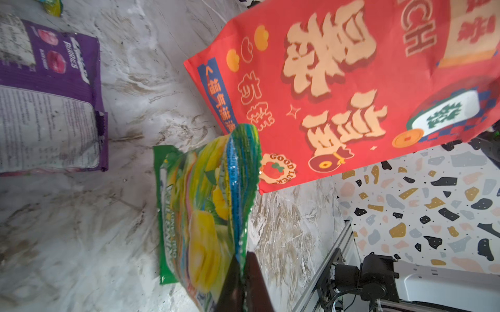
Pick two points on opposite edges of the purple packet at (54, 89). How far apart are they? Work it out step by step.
Actual span ≈ 11.4 cm
Endpoints: (54, 30), (54, 170)
Span in pixels = 170 − 30 = 140 px
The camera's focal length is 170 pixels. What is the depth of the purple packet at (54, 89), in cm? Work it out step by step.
Depth = focal length × actual span ÷ span in pixels = 170 × 11.4 ÷ 140 = 13.8 cm
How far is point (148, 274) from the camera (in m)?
0.184
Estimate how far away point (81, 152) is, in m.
0.152
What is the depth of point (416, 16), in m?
0.143
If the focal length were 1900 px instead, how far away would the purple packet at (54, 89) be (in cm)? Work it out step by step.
Depth = focal length × actual span ÷ span in pixels = 1900 × 11.4 ÷ 140 = 154.7 cm
